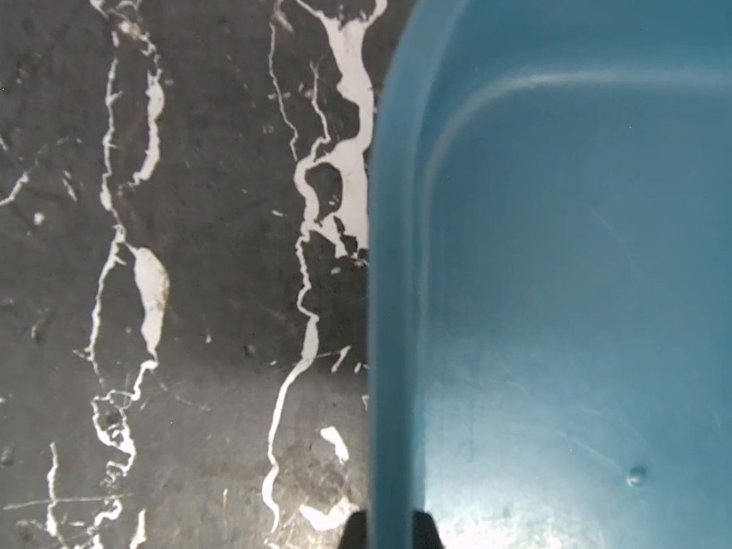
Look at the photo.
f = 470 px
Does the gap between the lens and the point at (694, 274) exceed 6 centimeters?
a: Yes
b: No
a: Yes
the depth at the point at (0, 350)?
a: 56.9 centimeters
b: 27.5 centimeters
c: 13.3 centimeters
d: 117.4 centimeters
c: 13.3 centimeters
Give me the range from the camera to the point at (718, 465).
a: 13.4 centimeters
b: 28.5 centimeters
a: 13.4 centimeters
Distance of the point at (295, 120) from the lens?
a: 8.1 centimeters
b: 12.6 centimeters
b: 12.6 centimeters
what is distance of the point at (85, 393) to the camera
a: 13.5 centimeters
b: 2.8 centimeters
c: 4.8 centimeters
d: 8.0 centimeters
a: 13.5 centimeters
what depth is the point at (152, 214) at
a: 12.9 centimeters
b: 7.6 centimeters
a: 12.9 centimeters
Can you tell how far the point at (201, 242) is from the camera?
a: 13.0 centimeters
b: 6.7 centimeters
a: 13.0 centimeters
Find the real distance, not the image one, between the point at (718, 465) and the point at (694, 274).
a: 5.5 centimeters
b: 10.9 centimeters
a: 5.5 centimeters
